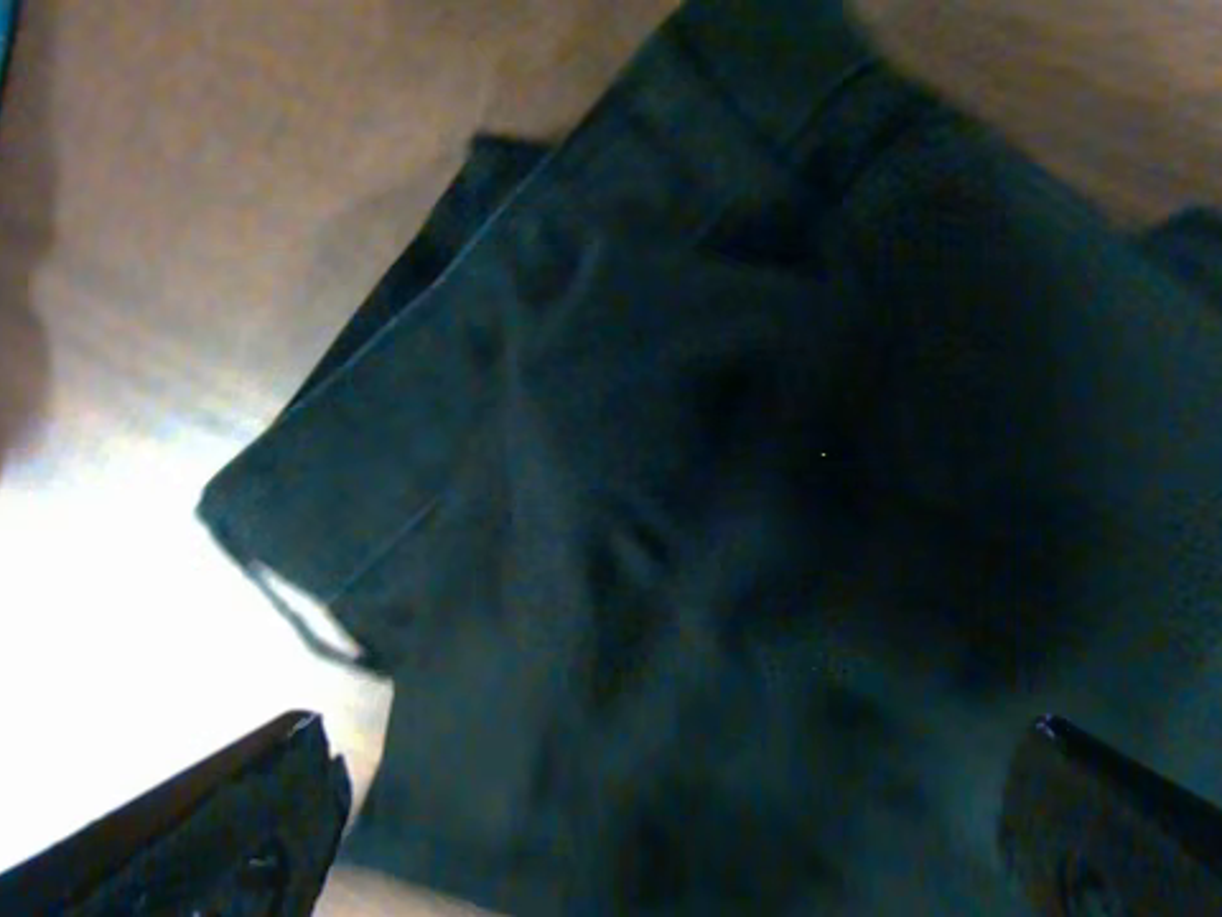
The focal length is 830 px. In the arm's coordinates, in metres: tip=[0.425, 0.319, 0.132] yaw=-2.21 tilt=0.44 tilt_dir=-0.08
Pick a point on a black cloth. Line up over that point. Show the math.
Black cloth: at (800, 462)
Going straight down, the gripper lands at: (792, 555)
Offset right in the picture ≈ 0.001 m
Offset up in the picture ≈ 0.026 m
Picture right, in the arm's axes = (cos(yaw), sin(yaw)) = (cos(-2.21), sin(-2.21)) = (-0.597, -0.803)
Picture up, in the arm's axes = (-sin(yaw), cos(yaw)) = (0.803, -0.597)
Move = offset right × picture right + offset up × picture up = 0.001 × (-0.597, -0.803) + 0.026 × (0.803, -0.597) = (0.020, -0.016) m
Goal = tip + move = (0.425, 0.319) + (0.020, -0.016) = (0.445, 0.303) m
Distance to move = √(0.020² + (-0.016)²) = 0.026 m
Lined up already (within 0.02 m)? 0.026 ≥ 0.02, so no
